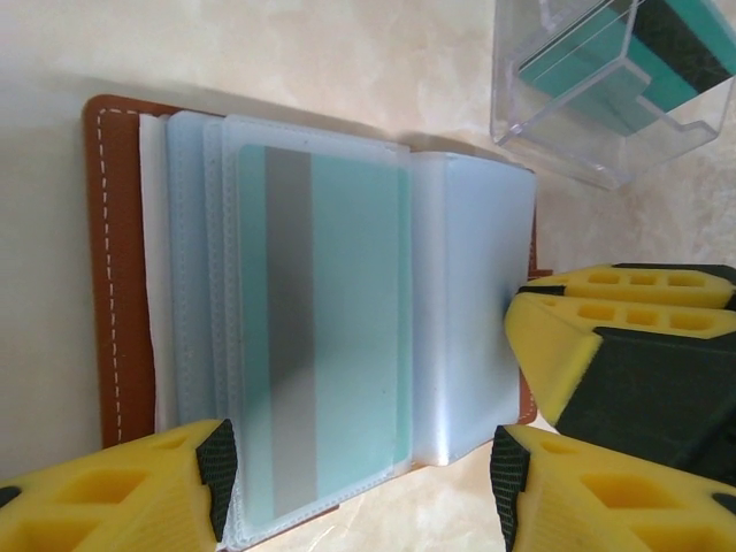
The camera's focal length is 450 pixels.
camera to the spot at (612, 66) distance pls
(Unit: millimetres) Reply in plain English.
Depth: 141 millimetres.
is the spot at (27, 358) closer than 200 millimetres to the camera
yes
How far from the camera would you say the spot at (460, 337) is, in millimetres? Reply in plain English.
Maybe 142 millimetres.
How far is the spot at (311, 159) from me, looking through this camera, in millimetres? Reply in plain English.
Estimated at 107 millimetres.
When you look at this photo, can you tell me which of the two, the spot at (715, 312) or the spot at (568, 176), is positioned farther away from the camera that took it? Reply in plain English.
the spot at (568, 176)
Give the depth of the spot at (378, 451) relative to the camera. (Unit: millimetres) Reply in plain English.
I'd say 126 millimetres.
